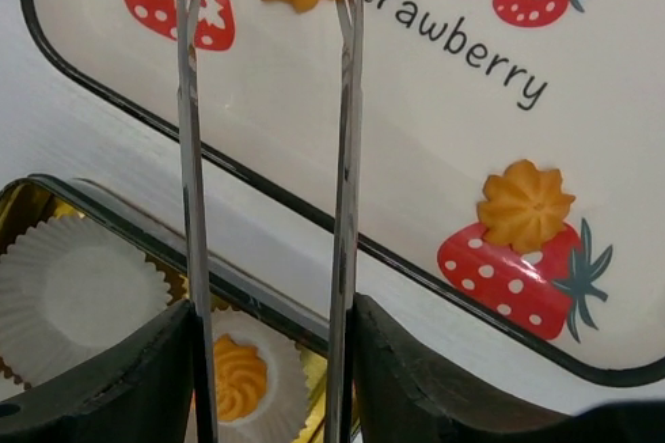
Along where the gripper points, the separation between its tips and the white paper cup @ (71, 288) is 65 millimeters.
Relative to my fingers, the white paper cup @ (71, 288) is on my left.
Measured along the approach axis, the fingertips are short of the tray @ (603, 95) by 128 millimeters.
